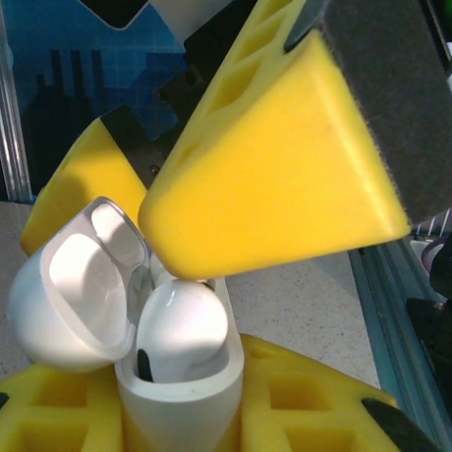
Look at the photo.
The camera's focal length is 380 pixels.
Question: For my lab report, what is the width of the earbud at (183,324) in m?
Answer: A gripper closing on the earbud at (183,324) needs an opening of about 0.014 m.

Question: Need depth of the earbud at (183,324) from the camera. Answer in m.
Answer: Along the camera's viewing axis, the earbud at (183,324) is 0.055 m out.

